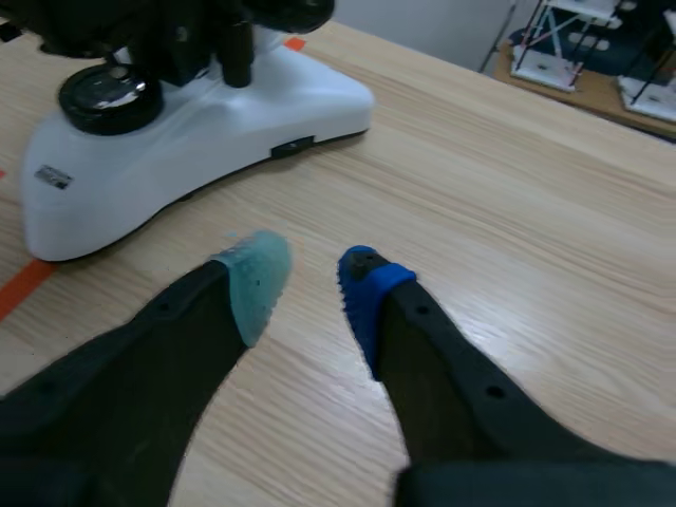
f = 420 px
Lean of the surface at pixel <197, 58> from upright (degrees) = 14 deg
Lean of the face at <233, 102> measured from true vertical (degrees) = 59 deg
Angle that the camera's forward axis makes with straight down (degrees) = 35 deg
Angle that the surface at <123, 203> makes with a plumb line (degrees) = 7 deg
